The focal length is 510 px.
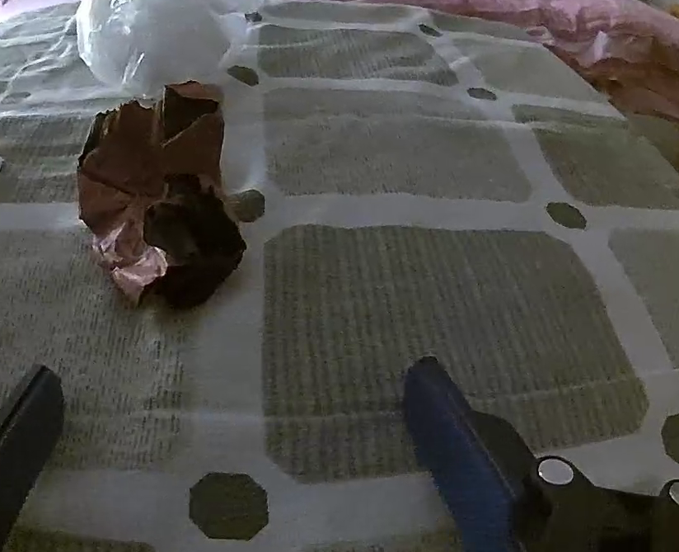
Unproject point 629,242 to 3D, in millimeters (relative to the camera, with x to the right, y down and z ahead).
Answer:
(118, -11, 181)

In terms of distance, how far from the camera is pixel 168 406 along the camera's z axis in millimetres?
113

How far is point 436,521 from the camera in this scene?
10.3cm

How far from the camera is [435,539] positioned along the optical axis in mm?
100

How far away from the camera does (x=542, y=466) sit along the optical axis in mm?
80

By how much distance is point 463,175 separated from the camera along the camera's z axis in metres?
0.20

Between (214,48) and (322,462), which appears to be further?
(214,48)

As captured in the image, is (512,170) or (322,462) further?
(512,170)

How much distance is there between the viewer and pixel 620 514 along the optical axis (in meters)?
0.07

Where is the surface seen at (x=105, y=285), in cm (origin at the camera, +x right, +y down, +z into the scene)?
(-6.7, 0.4, 13.7)

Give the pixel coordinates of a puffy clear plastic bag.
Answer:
[156,28]

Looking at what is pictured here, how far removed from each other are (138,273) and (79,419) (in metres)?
0.04

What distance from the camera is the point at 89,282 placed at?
0.14m

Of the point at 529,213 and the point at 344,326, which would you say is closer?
the point at 344,326

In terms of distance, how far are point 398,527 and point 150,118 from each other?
0.443 ft

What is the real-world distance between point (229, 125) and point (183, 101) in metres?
0.07

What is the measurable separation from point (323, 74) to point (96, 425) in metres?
0.20

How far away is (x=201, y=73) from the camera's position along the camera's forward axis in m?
0.20
